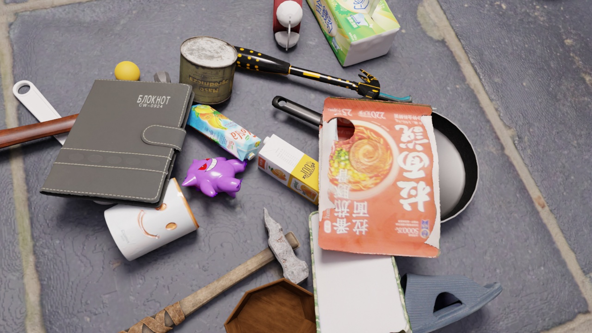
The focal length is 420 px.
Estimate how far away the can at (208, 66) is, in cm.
69.5
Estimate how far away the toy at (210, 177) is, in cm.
65.1
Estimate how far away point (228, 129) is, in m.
0.656
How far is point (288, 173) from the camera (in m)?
0.648
